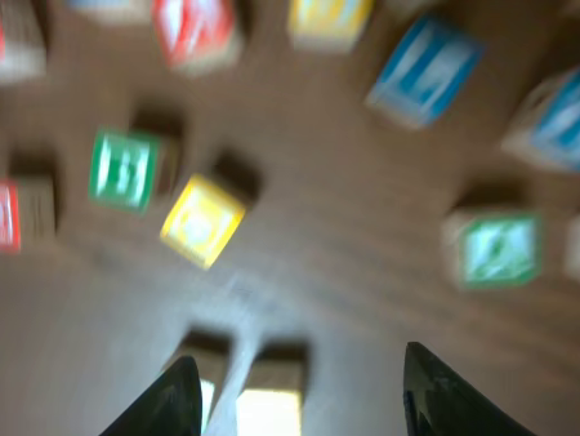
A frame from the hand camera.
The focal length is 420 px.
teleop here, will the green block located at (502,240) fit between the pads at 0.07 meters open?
yep
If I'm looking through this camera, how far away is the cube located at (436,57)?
17.2 centimeters
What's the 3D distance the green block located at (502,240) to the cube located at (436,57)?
8.3 centimeters
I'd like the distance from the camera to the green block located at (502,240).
18.3 centimeters
